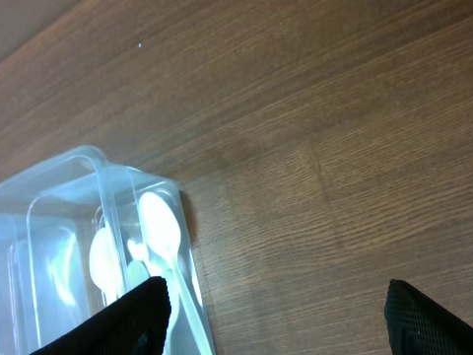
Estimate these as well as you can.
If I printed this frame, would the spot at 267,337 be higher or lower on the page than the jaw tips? Lower.
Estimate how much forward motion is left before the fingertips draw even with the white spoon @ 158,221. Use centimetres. Roughly 18.0 centimetres.
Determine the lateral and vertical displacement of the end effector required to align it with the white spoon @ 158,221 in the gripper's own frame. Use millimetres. Left: 112 millimetres, then down: 90 millimetres.
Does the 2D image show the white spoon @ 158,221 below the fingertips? No.
